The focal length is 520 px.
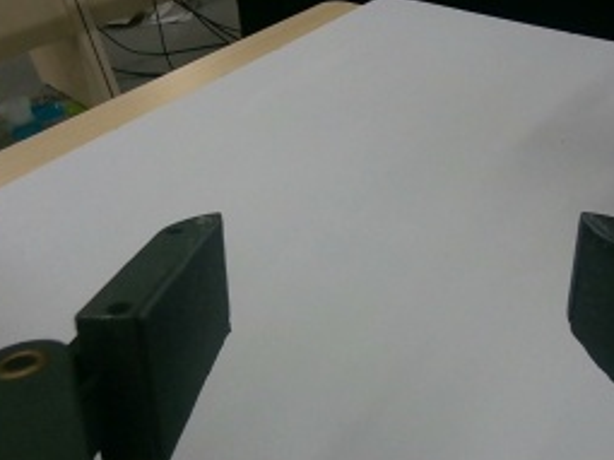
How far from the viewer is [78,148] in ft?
1.474

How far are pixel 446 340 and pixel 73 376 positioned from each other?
0.227m

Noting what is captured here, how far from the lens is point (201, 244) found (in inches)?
3.51

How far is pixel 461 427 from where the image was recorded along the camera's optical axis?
23.3 centimetres

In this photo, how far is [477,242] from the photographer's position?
12.41 inches

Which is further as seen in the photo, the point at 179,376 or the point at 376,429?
the point at 376,429

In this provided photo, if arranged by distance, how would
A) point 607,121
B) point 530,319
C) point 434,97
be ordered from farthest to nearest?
point 434,97, point 607,121, point 530,319

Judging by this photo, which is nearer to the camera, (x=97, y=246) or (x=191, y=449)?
(x=191, y=449)

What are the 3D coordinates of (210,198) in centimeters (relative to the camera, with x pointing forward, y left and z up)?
(37.8, 6.7, 2.3)

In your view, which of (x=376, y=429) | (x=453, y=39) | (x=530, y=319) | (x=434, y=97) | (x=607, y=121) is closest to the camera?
(x=376, y=429)

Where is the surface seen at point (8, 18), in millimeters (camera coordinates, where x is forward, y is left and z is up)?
(1455, 801, 574)

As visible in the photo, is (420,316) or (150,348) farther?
(420,316)

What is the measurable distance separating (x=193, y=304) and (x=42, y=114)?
6.712ft

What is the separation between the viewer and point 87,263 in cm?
34.2

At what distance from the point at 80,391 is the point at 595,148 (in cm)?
40.0

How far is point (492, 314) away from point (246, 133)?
256mm

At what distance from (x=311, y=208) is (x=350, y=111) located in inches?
5.20

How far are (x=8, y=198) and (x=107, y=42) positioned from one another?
2.067 metres

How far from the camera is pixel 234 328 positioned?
0.950 feet

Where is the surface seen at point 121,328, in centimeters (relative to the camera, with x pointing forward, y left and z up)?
(7.0, 2.3, -1.3)

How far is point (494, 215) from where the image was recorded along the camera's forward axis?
0.330 metres

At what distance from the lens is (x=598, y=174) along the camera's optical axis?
351 mm

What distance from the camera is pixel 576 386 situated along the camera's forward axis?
9.41 inches
